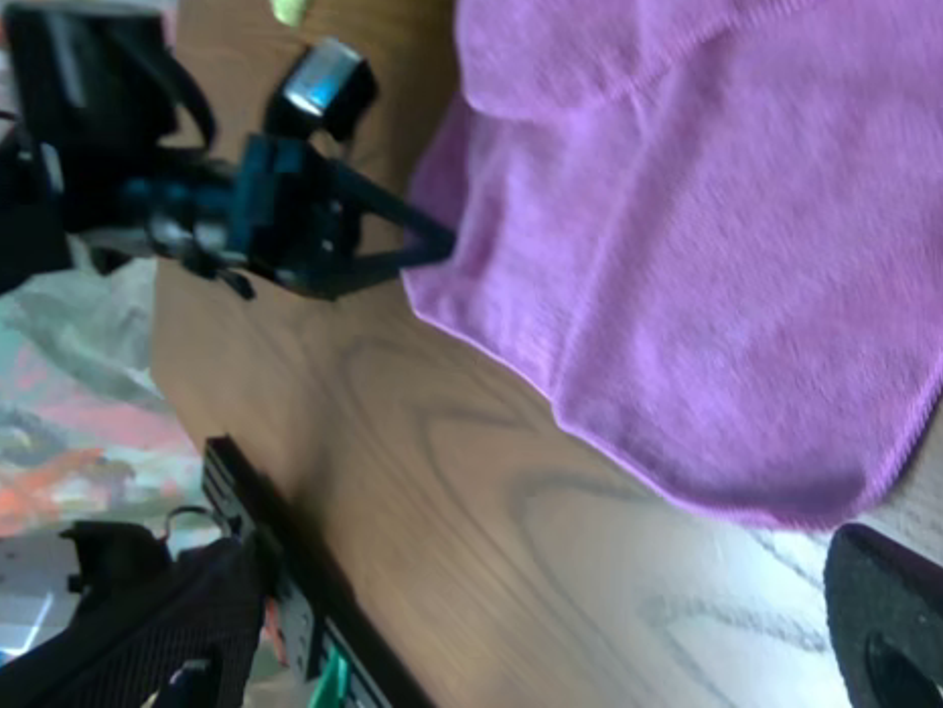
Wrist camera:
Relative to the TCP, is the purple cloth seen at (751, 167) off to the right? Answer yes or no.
yes
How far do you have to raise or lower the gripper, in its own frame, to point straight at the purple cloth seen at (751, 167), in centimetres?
Move the gripper 2.9 centimetres up.
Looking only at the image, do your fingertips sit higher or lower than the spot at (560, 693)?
The fingertips are higher in the image.
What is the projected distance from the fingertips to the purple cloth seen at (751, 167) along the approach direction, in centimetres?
The purple cloth seen at (751, 167): 17.4 centimetres.
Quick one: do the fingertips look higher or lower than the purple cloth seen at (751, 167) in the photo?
In the photo, the fingertips appear lower than the purple cloth seen at (751, 167).
